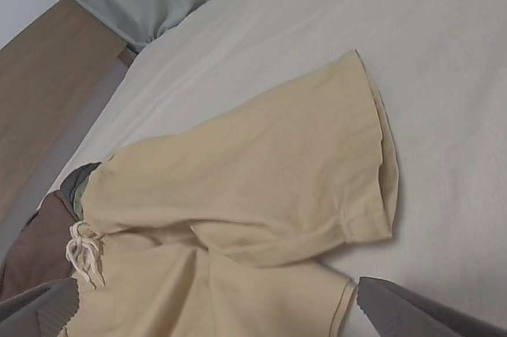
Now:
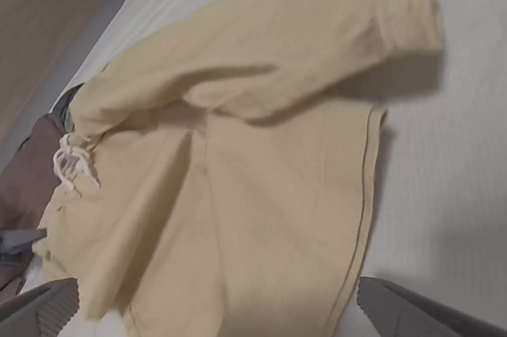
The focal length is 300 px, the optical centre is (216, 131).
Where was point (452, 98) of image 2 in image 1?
[404, 249]
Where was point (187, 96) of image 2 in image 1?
[189, 227]
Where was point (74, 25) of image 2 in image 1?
[79, 95]
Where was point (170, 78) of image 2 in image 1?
[177, 215]
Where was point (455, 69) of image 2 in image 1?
[409, 221]
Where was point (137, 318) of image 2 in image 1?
out of view
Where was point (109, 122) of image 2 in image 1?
[119, 226]
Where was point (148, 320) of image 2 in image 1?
out of view
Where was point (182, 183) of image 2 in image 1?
[188, 293]
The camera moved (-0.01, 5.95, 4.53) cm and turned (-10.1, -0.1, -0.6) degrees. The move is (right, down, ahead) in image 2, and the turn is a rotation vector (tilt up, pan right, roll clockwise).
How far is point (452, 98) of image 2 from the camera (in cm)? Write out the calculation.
In image 1: (404, 249)
Lens distortion: too large to triangulate
Depth ≈ 12.0 cm
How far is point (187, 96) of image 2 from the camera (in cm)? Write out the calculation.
In image 1: (189, 227)
Lens distortion: small
With the camera's turn undone = (189, 227) rotated by (10.1, 0.1, 0.6) degrees = (190, 171)
Parallax in y = 171 - 96 = 75 px
Pixels from centre = 171 - 131 = 40 px
Depth = (focal length · move down - pixels from centre · move ahead) / parallax = (300 · 5.95 - 40 · 4.53) / 75 = (1785 - 181.2) / 75 = 1603.8 / 75 = 21.4 cm
